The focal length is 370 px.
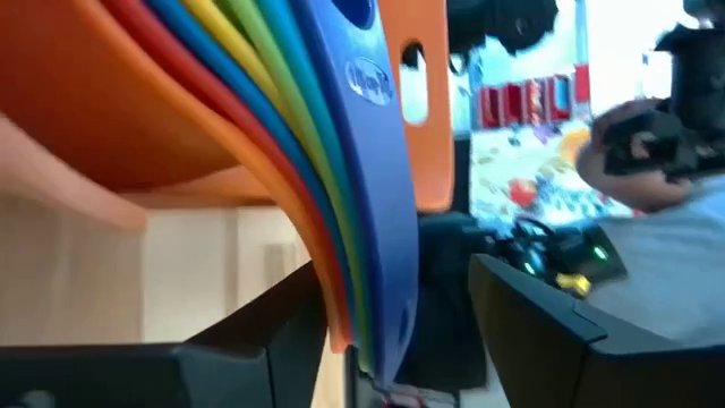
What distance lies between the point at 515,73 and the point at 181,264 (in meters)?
1.229

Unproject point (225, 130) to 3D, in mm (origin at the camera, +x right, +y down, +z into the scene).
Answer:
(-25, -14, 66)

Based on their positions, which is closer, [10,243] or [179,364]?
[179,364]

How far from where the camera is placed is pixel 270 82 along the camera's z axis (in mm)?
63

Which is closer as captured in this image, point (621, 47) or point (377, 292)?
point (377, 292)

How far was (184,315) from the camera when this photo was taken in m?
0.159

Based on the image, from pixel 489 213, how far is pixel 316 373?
2.419 feet

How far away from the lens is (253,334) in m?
0.061

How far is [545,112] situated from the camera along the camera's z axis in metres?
1.065

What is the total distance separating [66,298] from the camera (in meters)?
0.113

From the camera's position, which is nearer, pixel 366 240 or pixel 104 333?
pixel 366 240

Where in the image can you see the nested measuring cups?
(329, 170)

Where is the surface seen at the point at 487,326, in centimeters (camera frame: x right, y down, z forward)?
(3.1, 3.0, 9.3)

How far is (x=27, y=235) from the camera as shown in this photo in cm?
10.3

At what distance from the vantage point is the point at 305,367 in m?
0.077

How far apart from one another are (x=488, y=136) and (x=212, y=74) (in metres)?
0.843

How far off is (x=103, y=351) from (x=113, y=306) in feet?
0.375

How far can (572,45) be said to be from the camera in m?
1.129
